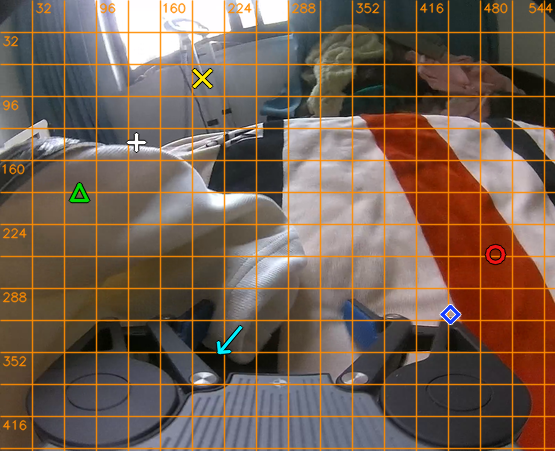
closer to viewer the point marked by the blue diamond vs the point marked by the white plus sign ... point marked by the blue diamond
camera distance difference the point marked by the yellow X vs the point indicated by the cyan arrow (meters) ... 0.961
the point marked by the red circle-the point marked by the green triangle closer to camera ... point marked by the green triangle
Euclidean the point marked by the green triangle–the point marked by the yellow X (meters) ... 1.327
